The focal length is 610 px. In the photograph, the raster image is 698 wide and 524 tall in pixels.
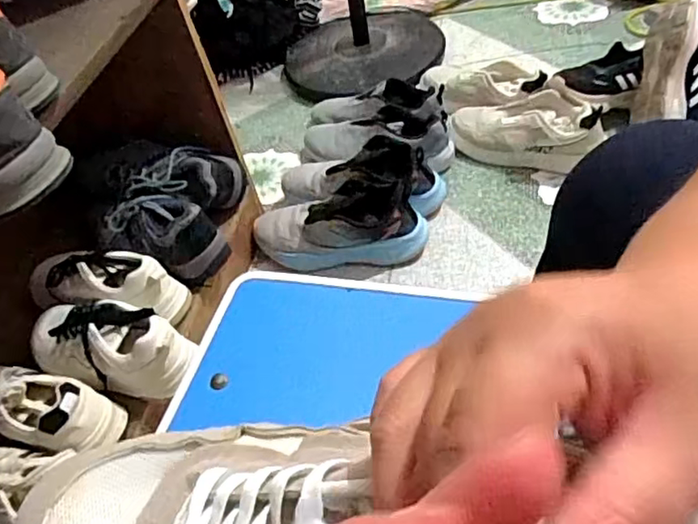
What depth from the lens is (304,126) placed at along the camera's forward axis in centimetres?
125.6

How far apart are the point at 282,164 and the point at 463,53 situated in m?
0.477

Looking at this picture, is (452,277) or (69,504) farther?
(452,277)

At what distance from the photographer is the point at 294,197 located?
106.0cm

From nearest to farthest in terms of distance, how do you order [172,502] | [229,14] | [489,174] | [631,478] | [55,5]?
[631,478] < [172,502] < [55,5] < [489,174] < [229,14]

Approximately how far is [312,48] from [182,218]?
0.738m

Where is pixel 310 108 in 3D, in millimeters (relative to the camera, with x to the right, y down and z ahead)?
(-84, -330, 1295)

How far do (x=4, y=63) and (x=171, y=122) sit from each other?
38.9 cm

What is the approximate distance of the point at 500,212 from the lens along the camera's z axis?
3.302 ft

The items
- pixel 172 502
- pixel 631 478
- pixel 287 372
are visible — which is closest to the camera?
pixel 631 478

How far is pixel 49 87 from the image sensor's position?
574 millimetres

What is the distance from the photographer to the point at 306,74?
1.345 meters

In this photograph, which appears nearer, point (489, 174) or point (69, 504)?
point (69, 504)

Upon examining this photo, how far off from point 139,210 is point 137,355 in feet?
0.792

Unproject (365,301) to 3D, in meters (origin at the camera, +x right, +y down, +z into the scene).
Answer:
(0.010, 0.024, 0.381)

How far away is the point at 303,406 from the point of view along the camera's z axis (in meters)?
0.356

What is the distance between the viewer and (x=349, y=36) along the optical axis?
1419 mm

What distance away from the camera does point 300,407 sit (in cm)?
35.6

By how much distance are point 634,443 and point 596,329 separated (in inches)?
1.07

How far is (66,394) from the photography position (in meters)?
0.662

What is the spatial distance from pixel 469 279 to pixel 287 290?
58.5cm

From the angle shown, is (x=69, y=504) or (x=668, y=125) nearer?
(x=69, y=504)

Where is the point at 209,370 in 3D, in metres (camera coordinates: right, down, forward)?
(-0.084, 0.065, 0.369)
